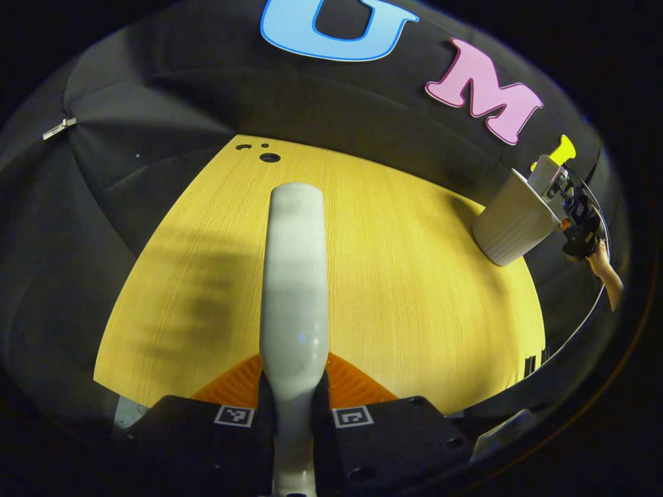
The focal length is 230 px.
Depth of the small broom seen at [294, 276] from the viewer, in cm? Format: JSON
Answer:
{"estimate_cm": 12}
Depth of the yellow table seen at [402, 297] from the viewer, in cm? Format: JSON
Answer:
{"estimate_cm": 38}
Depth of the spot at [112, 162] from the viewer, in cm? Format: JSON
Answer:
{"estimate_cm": 34}
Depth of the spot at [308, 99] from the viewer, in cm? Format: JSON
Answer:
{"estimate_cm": 48}
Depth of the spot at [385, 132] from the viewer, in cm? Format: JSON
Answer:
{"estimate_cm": 59}
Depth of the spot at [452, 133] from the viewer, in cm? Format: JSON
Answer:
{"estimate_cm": 52}
